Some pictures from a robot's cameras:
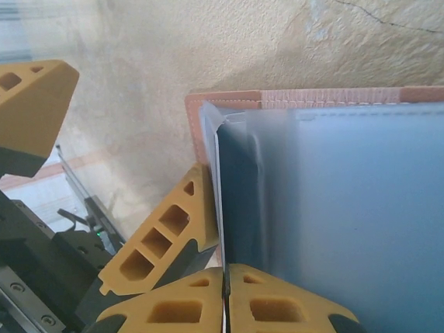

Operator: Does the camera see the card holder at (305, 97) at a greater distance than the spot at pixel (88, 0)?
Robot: no
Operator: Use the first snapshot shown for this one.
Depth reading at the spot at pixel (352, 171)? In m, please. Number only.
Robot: 0.080
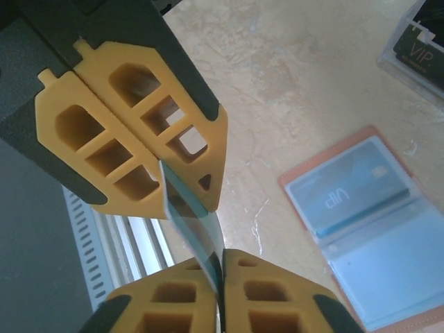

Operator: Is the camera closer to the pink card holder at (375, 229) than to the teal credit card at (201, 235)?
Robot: no
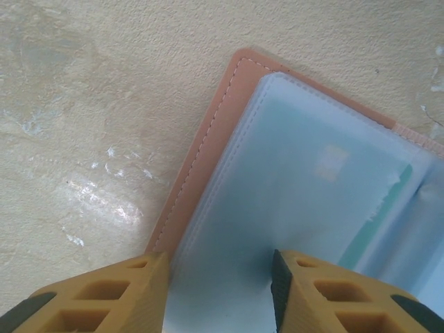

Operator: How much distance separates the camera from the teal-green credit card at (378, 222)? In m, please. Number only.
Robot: 0.092
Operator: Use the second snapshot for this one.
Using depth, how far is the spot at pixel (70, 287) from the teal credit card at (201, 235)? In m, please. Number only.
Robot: 0.372
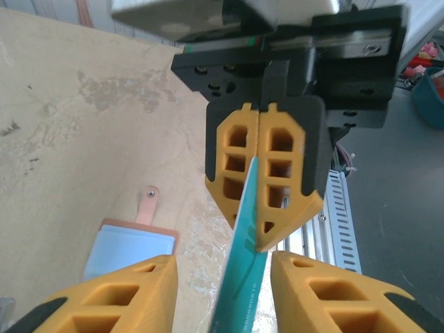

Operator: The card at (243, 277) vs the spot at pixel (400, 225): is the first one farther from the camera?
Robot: no
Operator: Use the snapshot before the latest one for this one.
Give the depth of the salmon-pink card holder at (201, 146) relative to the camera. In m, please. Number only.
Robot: 0.097
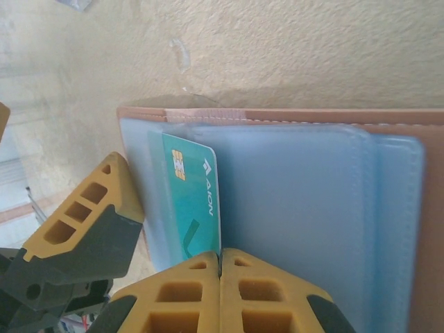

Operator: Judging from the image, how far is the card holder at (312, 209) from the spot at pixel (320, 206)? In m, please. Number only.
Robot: 0.003
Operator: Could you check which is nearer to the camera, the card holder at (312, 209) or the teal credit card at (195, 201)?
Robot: card holder
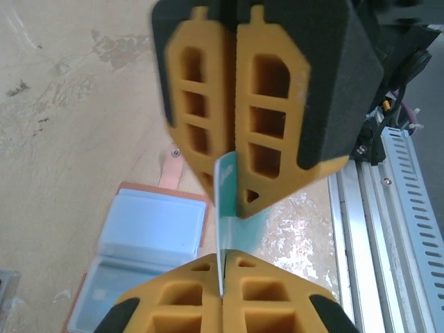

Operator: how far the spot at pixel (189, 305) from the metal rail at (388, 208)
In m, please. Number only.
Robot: 0.332
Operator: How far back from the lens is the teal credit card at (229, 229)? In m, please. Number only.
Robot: 0.087
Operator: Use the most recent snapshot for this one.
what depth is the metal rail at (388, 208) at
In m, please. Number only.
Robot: 0.326
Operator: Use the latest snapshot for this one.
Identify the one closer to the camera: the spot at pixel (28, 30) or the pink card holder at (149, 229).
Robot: pink card holder at (149, 229)
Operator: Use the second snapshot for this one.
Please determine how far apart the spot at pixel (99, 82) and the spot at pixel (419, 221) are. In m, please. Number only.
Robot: 0.254
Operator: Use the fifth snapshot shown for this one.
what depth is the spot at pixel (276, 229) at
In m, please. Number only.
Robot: 0.088
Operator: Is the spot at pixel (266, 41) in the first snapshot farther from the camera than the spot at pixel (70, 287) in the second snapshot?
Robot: no
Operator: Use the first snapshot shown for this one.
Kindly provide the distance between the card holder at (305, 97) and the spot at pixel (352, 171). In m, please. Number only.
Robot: 0.026
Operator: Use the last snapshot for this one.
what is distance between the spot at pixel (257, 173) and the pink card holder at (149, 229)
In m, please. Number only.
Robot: 0.220
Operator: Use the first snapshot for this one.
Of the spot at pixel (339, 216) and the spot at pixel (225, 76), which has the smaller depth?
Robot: spot at pixel (339, 216)
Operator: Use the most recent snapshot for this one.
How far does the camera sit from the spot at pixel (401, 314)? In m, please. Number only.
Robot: 0.262
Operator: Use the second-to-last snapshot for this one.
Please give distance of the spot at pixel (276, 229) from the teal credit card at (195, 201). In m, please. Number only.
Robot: 0.033
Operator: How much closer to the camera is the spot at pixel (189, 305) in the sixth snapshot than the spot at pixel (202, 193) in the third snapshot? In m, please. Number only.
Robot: 0.025
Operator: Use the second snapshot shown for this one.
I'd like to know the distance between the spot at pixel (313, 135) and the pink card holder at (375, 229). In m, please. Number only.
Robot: 0.103
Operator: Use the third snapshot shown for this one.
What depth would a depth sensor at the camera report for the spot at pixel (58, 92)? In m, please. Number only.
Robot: 0.096
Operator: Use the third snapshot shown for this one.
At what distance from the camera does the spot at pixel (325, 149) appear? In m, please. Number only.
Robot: 0.089
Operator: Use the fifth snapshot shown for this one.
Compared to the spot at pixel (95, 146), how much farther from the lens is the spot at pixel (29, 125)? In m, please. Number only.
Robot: 0.166
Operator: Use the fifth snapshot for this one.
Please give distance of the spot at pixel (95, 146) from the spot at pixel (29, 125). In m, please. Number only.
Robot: 0.239
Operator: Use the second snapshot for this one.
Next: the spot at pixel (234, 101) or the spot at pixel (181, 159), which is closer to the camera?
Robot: spot at pixel (181, 159)
